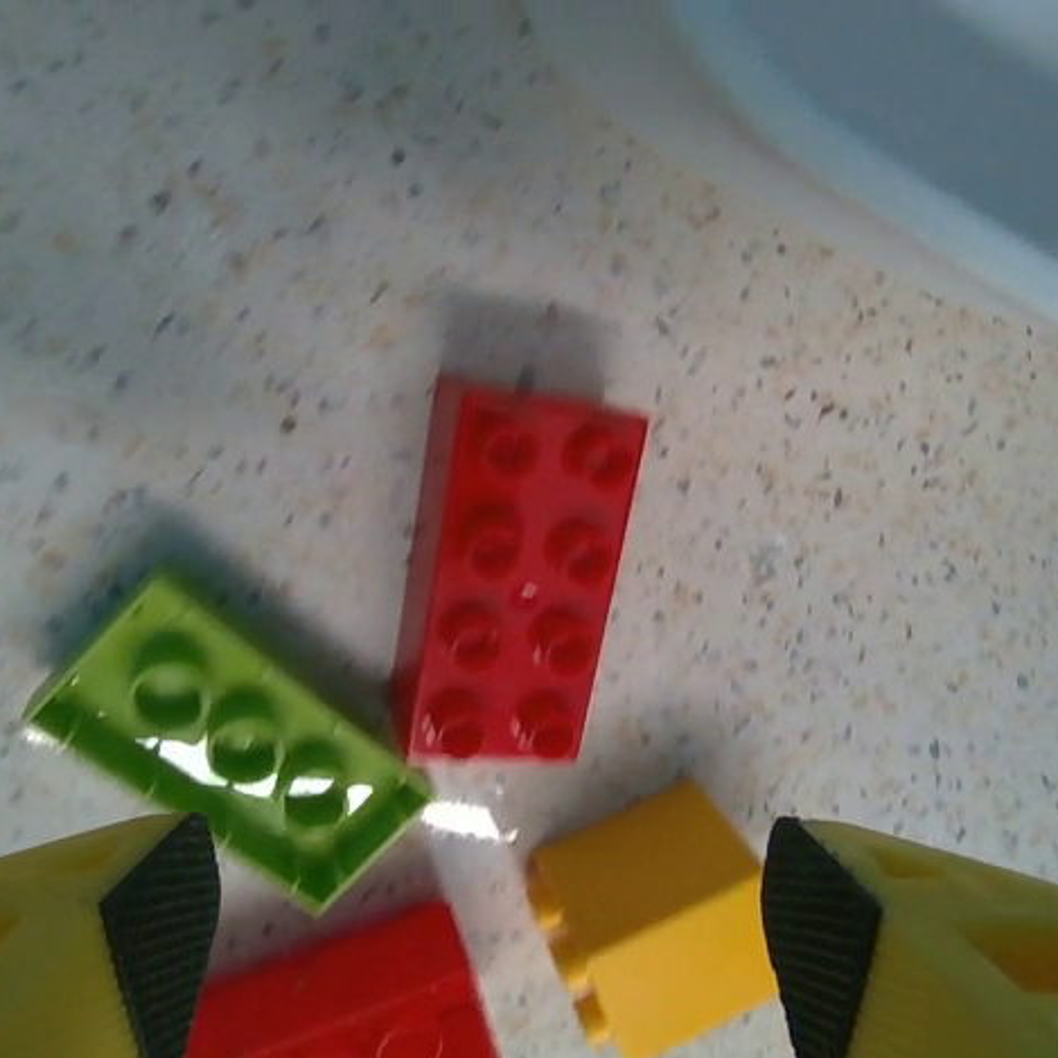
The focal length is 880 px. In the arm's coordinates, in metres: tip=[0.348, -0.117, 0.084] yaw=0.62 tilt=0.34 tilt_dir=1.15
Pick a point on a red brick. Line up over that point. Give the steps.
Red brick: pixel (526, 569)
Where the gripper would land: (380, 623)
Gap right in the image ≈ 0.022 m
Gap up in the image ≈ 0.013 m
Image right, in the arm's axes = (cos(yaw), sin(yaw)) = (cos(0.62), sin(0.62)) = (0.814, 0.581)
Image up, in the arm's axes = (-sin(yaw), cos(yaw)) = (-0.581, 0.814)
Move = gap right × image right + gap up × image up = 0.022 × (0.814, 0.581) + 0.013 × (-0.581, 0.814) = (0.010, 0.023) m
Goal = tip + move = (0.348, -0.117) + (0.010, 0.023) = (0.358, -0.094) m
Distance to move = √(0.010² + 0.023²) = 0.025 m
Already lined up (within 0.02 m)? 0.025 ≥ 0.02, so no
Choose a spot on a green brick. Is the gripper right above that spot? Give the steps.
Green brick: pixel (231, 734)
Where the gripper would land: (380, 623)
Gap right in the image ≈ -0.026 m
Gap up in the image ≈ -0.016 m
Image right, in the arm's axes = (cos(yaw), sin(yaw)) = (cos(0.62), sin(0.62)) = (0.814, 0.581)
Image up, in the arm's axes = (-sin(yaw), cos(yaw)) = (-0.581, 0.814)
Move = gap right × image right + gap up × image up = -0.026 × (0.814, 0.581) + (-0.016) × (-0.581, 0.814) = (-0.012, -0.028) m
Goal = tip + move = (0.348, -0.117) + (-0.012, -0.028) = (0.336, -0.145) m
Distance to move = √((-0.012)² + (-0.028)²) = 0.030 m
Lined up (within 0.02 m)? 0.030 ≥ 0.02, so no
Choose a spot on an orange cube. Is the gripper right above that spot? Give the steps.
Orange cube: pixel (646, 921)
Where the gripper would land: (380, 623)
Gap right in the image ≈ 0.043 m
Gap up in the image ≈ -0.054 m
Image right, in the arm's axes = (cos(yaw), sin(yaw)) = (cos(0.62), sin(0.62)) = (0.814, 0.581)
Image up, in the arm's axes = (-sin(yaw), cos(yaw)) = (-0.581, 0.814)
Move = gap right × image right + gap up × image up = 0.043 × (0.814, 0.581) + (-0.054) × (-0.581, 0.814) = (0.066, -0.019) m
Goal = tip + move = (0.348, -0.117) + (0.066, -0.019) = (0.414, -0.136) m
Distance to move = √(0.066² + (-0.019)²) = 0.069 m
Lined up (within 0.02 m)? 0.069 ≥ 0.02, so no
